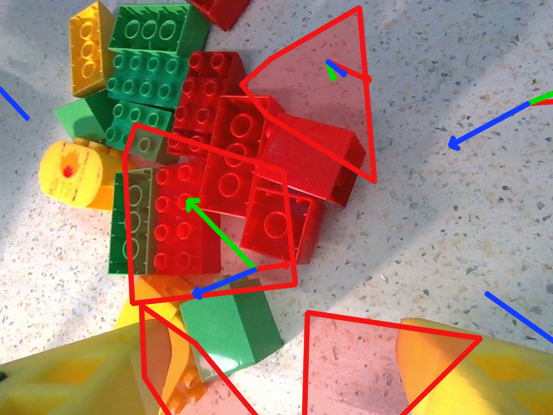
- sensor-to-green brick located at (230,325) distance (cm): 15.5
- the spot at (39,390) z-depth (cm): 5.8
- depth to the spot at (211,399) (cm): 19.0
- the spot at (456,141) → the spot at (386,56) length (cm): 5.7
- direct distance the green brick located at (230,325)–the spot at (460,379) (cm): 11.0
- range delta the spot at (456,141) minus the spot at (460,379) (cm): 9.2
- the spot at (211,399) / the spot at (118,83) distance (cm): 20.4
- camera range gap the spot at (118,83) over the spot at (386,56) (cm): 4.7
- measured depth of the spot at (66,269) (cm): 25.2
